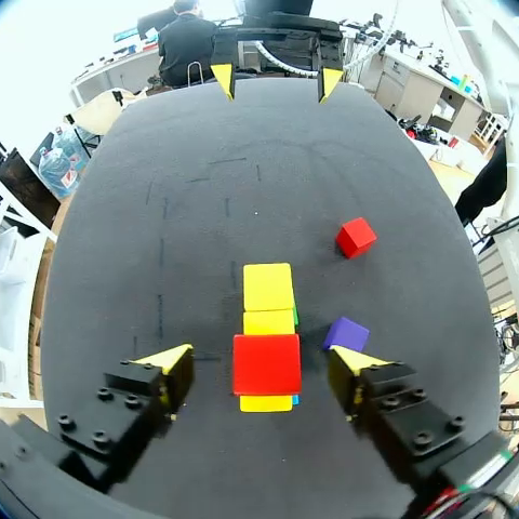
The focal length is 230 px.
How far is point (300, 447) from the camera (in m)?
0.168
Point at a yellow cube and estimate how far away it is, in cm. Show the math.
Location: (267, 283)
Opposite edges: (243, 287), (292, 287)
Size in pixels = 292 − 243 = 49 px
Actual size ≈ 3.1 cm
Distance from the camera = focal length × actual size / size in pixels = 230 × 3.1 / 49 = 14.6 cm
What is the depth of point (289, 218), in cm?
27.1
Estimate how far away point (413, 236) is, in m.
0.262
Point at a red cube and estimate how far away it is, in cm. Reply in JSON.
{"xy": [356, 237], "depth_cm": 22.6}
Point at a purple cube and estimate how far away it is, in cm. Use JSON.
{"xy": [347, 334], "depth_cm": 18.6}
